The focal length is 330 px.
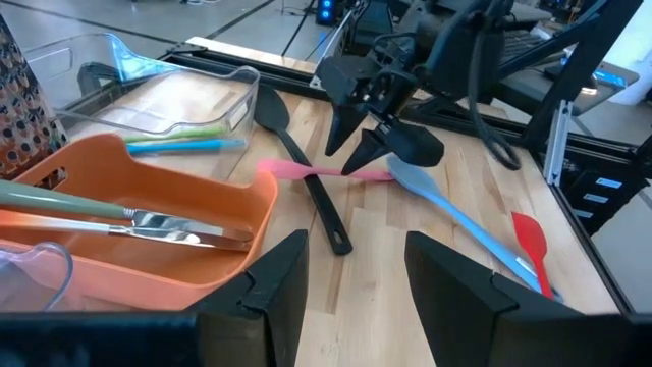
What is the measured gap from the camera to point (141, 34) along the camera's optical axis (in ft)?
9.236

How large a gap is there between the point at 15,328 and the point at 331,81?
32.3 cm

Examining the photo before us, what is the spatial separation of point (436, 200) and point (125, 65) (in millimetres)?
529

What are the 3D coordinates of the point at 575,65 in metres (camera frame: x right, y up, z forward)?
(0.415, 0.203, 0.549)

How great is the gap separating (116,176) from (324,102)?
39.8 centimetres

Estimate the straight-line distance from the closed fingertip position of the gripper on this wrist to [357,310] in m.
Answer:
0.231

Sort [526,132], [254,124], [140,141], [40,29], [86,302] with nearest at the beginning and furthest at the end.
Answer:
[86,302] < [140,141] < [254,124] < [526,132] < [40,29]

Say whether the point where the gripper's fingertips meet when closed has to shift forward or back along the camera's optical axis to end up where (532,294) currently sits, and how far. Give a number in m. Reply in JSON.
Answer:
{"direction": "back", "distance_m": 0.044}

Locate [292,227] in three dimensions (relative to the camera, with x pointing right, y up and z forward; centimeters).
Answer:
(-4.2, -4.8, 38.4)

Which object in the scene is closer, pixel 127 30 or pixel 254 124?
pixel 254 124

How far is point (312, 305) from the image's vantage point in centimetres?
31.3

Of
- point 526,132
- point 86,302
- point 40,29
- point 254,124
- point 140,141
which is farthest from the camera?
point 40,29

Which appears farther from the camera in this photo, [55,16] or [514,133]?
[55,16]

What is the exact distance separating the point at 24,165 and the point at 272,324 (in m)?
0.332

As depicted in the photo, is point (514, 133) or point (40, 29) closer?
point (514, 133)

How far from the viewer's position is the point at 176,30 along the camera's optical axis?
301.1 centimetres

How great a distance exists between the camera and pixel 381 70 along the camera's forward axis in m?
0.326

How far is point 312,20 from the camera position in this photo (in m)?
3.921

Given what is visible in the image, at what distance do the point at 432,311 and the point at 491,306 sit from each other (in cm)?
2.7

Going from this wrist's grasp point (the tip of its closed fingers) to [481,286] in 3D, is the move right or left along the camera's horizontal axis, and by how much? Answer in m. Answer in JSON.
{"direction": "right", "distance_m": 0.021}

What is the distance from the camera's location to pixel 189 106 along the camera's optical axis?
21.46 inches

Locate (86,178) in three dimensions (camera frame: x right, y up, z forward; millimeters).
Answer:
(-237, 8, 318)

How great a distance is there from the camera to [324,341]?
290mm

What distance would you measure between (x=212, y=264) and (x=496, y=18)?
1.091 ft

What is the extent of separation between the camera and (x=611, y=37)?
51.2 centimetres

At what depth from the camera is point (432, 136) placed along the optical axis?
1.140 ft

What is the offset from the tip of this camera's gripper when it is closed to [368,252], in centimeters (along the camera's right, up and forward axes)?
(3.5, -5.5, 26.5)
